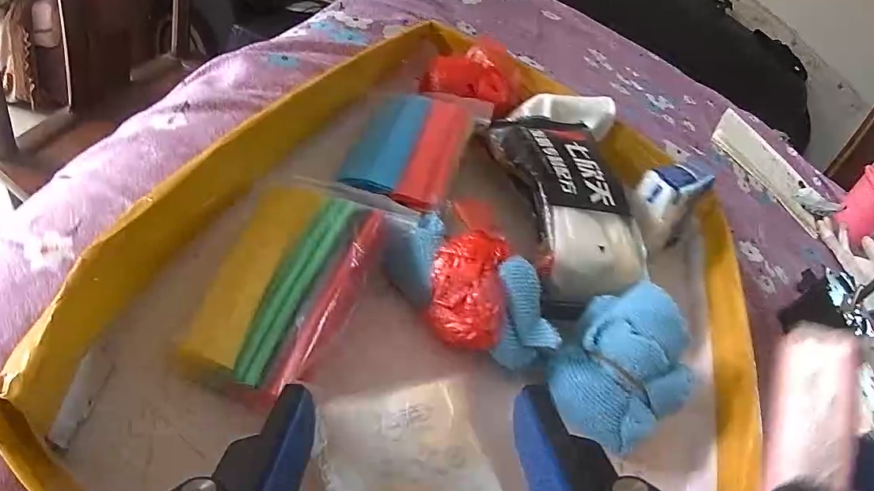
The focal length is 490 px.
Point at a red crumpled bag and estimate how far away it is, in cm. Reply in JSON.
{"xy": [466, 284], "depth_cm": 16.7}
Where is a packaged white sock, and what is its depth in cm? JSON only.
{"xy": [585, 213], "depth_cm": 20.4}
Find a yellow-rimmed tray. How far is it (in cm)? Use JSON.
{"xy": [118, 244], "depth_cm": 12.1}
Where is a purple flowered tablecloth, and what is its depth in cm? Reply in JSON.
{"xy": [23, 244], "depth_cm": 13.8}
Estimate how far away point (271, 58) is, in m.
0.262
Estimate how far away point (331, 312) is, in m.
0.149
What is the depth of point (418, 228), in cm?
18.0
